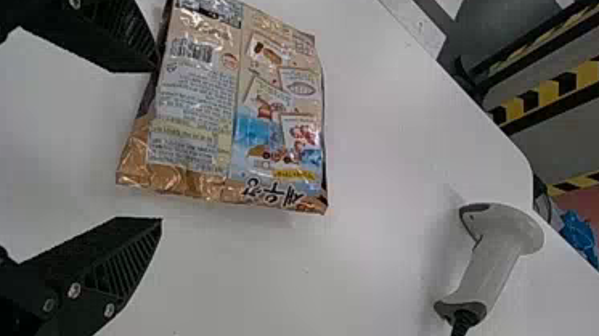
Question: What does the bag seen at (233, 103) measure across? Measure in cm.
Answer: 14.9 centimetres.

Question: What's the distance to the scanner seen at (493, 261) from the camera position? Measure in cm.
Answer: 35.4 centimetres.

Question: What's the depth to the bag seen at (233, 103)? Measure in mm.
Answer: 286 millimetres.

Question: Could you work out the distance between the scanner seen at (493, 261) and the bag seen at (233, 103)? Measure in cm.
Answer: 30.6 centimetres.

